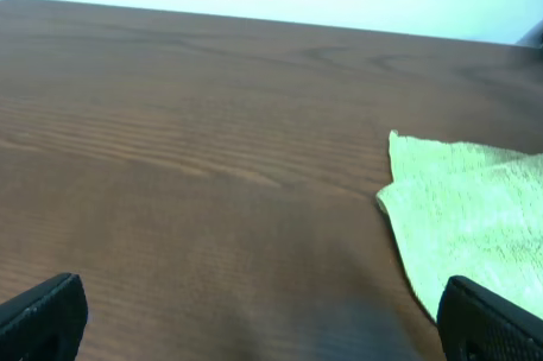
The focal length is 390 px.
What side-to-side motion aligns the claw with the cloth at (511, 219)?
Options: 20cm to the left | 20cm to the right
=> 20cm to the right
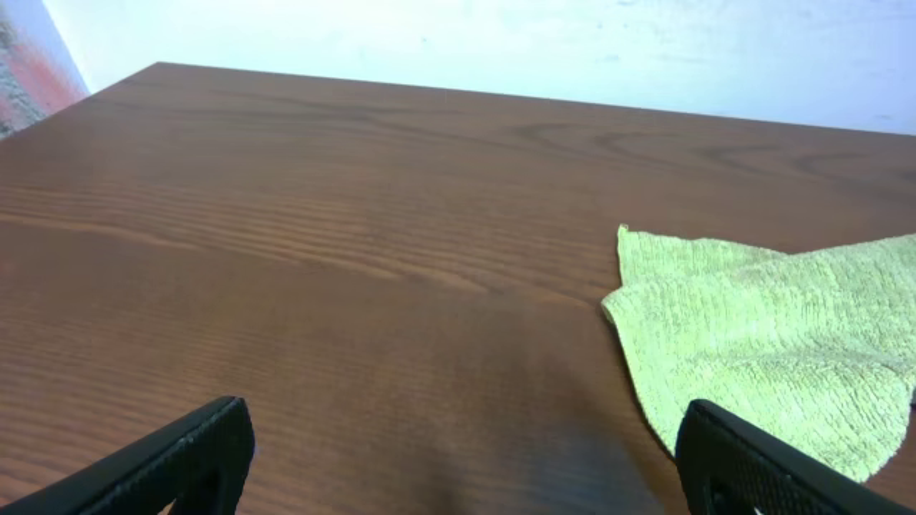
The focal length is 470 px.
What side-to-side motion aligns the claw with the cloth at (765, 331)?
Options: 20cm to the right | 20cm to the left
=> 20cm to the right
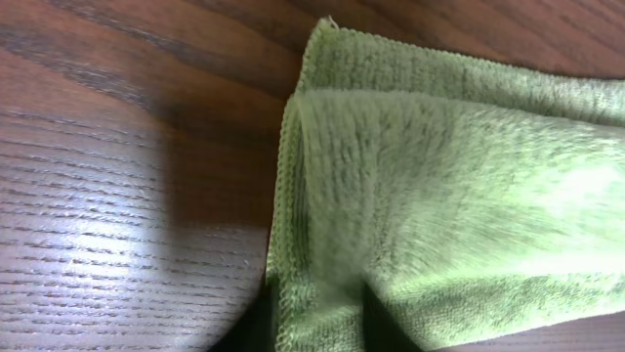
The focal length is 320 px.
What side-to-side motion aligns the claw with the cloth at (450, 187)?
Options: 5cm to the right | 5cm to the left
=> 5cm to the right
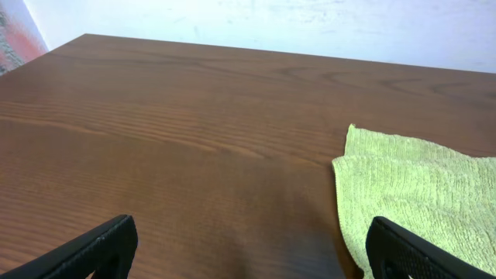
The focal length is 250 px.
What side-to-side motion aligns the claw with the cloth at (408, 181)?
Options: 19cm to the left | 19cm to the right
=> 19cm to the right
